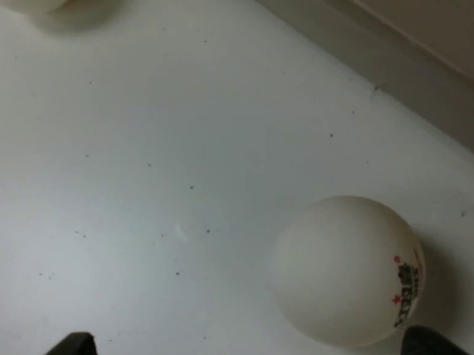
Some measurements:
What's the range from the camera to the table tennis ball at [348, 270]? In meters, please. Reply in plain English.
Measured from the camera, the table tennis ball at [348, 270] is 0.137 meters away.

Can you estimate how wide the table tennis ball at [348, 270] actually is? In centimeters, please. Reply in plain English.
The span of the table tennis ball at [348, 270] from edge to edge is 4.0 centimeters.

